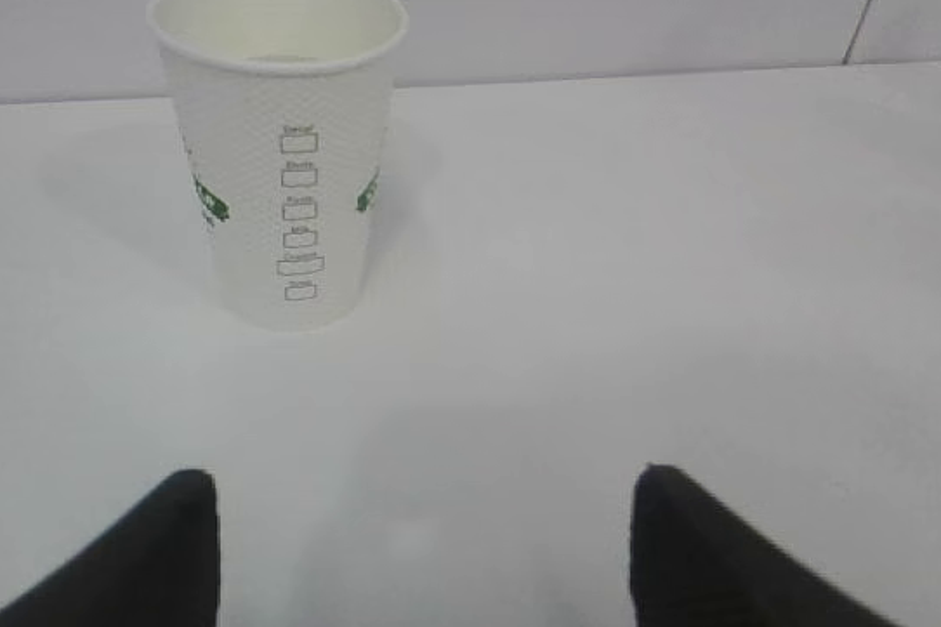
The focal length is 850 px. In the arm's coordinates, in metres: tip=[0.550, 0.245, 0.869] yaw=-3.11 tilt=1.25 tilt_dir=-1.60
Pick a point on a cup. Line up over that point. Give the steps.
Cup: at (283, 146)
Going straight down, the gripper lands: below the picture
Error right in the picture: about -0.039 m
Error up in the picture: about 0.173 m
Picture right, in the arm's axes = (cos(yaw), sin(yaw)) = (cos(-3.11), sin(-3.11)) = (-1.000, -0.032)
Picture up, in the arm's axes = (-sin(yaw), cos(yaw)) = (0.032, -1.000)
Move = error right * picture right + error up * picture up = -0.039 * (-1.000, -0.032) + 0.173 * (0.032, -1.000) = (0.045, -0.172) m
Target = tip + move = (0.550, 0.245) + (0.045, -0.172) = (0.595, 0.073) m
Distance to move = sqrt(0.045^2 + (-0.172)^2) = 0.178 m
Already lined up (within 0.02 m)? 0.178 >= 0.02, so no
